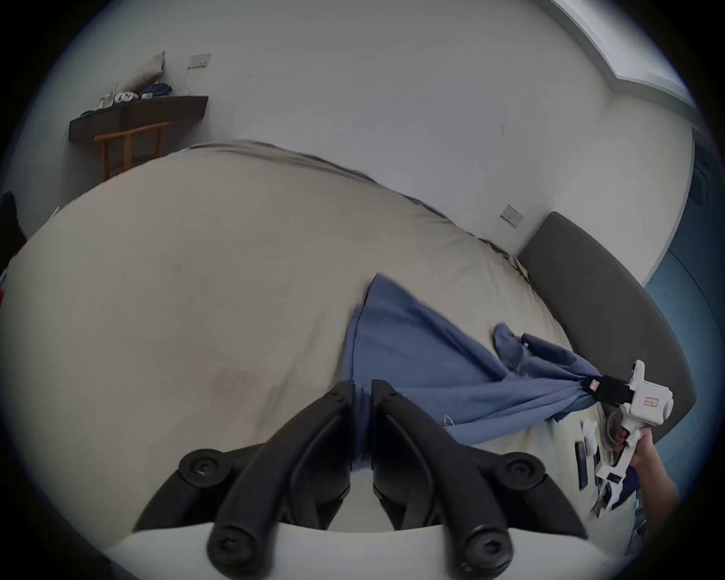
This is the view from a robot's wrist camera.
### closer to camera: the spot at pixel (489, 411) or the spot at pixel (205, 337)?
The spot at pixel (205, 337)

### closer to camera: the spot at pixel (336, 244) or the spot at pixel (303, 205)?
The spot at pixel (336, 244)

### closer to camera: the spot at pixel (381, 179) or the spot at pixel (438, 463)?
The spot at pixel (438, 463)

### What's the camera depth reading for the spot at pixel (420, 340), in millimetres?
305 mm

